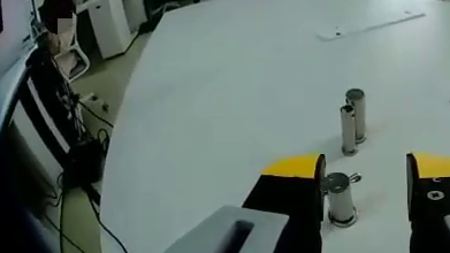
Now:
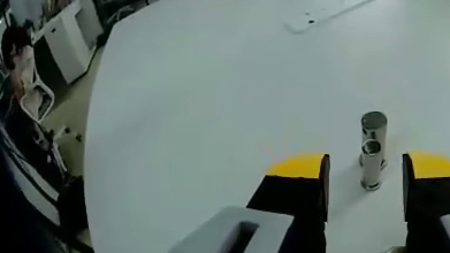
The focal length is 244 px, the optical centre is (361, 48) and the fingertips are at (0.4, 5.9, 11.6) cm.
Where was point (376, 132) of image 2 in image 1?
[355, 103]
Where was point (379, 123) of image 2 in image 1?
[357, 97]
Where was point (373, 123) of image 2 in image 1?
[353, 96]
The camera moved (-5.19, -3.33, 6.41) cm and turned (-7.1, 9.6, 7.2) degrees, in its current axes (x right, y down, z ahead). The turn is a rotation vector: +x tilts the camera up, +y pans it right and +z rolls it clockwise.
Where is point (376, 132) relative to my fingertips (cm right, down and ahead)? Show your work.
Same point in image 1: (355, 103)
Lens distortion: small
Without the rotation = (355, 103) rotated by (7.1, -9.6, -7.2) degrees = (319, 75)
Disparity in x = 319 - 376 = -57 px
Pixels from centre = 319 - 361 = -42 px
Depth = (focal length * move right - pixels from centre * move ahead) / disparity = (244 * (-5.19) - (-42) * 6.41) / (-57) = (-1266.36 - (-269.22)) / (-57) = -997.14 / (-57) = 17.5 cm
Right of the camera ~ 1.1 cm
Down from the camera ~ 6.4 cm
Offset = (right, down, depth) - fingertips = (1.1, 6.4, 17.5) - (0.4, 5.9, 11.6) = (0.7, 0.5, 5.9) cm
If I closed now, would that point be between the fingertips? no
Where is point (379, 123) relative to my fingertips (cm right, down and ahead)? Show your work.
Same point in image 1: (357, 97)
Lens distortion: small
Without the rotation = (357, 97) rotated by (7.1, -9.6, -7.2) degrees = (320, 69)
Disparity in x = 320 - 379 = -59 px
Pixels from centre = 320 - 361 = -41 px
Depth = (focal length * move right - pixels from centre * move ahead) / disparity = (244 * (-5.19) - (-41) * 6.41) / (-59) = (-1266.36 - (-262.81)) / (-59) = -1003.55 / (-59) = 17.0 cm
Right of the camera ~ 1.3 cm
Down from the camera ~ 5.5 cm
Offset = (right, down, depth) - fingertips = (1.3, 5.5, 17.0) - (0.4, 5.9, 11.6) = (0.9, -0.4, 5.4) cm
If I closed now, would that point be between the fingertips? no
